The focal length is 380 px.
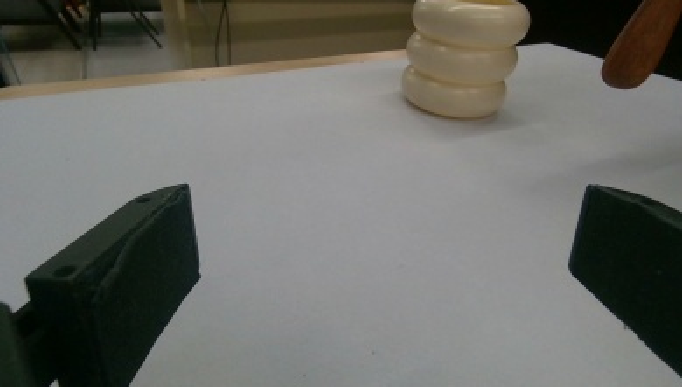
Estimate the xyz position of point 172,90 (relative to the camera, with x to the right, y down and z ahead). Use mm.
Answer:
(-167, -102, 374)

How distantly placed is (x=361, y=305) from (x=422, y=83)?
0.24 meters

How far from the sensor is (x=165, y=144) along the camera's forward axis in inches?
11.24

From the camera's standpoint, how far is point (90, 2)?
2959 mm

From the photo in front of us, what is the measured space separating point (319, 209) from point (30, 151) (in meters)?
0.21

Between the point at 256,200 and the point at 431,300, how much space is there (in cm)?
12.0

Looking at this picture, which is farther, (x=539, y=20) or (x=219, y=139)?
(x=539, y=20)

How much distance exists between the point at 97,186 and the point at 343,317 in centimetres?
17.7

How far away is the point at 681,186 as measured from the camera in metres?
0.29

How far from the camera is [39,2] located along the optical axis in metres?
2.60

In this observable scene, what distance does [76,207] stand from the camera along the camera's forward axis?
8.58 inches

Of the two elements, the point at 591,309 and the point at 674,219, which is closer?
the point at 674,219

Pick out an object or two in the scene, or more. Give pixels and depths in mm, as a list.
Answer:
- cup (466,55): 325 mm

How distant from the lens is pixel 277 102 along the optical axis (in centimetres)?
36.6

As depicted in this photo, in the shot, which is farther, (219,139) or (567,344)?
(219,139)

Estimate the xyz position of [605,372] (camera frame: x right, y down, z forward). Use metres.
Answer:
(0.111, 0.074, 0.157)

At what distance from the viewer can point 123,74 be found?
2306 millimetres

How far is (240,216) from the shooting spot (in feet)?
0.73
